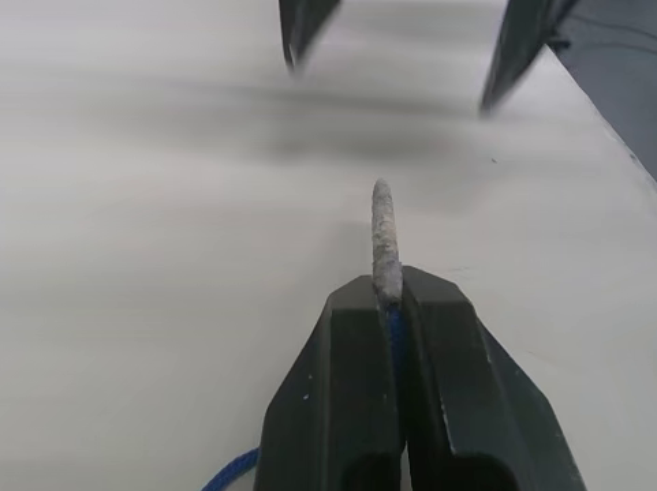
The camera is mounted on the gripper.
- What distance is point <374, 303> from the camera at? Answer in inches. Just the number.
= 3.1
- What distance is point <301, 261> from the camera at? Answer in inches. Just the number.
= 5.0
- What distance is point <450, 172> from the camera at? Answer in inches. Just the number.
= 6.4
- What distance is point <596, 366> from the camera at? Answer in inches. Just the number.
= 4.4
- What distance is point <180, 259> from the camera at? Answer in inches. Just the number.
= 4.9
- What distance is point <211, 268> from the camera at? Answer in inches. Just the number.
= 4.9
